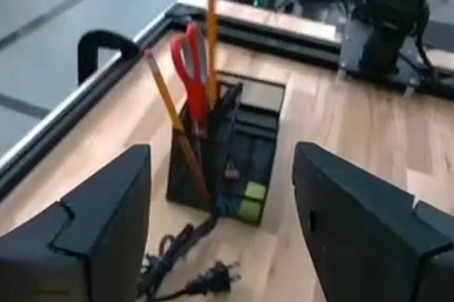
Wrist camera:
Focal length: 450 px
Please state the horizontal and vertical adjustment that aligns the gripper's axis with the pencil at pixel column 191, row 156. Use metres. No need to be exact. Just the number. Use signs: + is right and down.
[-0.01, 0.16]
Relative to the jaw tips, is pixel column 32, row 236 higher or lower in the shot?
lower
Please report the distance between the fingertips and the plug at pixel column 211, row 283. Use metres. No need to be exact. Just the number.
0.31
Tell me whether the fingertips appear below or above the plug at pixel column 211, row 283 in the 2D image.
above
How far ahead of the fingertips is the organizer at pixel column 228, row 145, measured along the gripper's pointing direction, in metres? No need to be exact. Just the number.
0.33
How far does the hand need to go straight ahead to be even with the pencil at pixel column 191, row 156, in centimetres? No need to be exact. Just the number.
30
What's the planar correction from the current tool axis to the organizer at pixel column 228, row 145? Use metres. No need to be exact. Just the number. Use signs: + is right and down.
[0.03, 0.16]
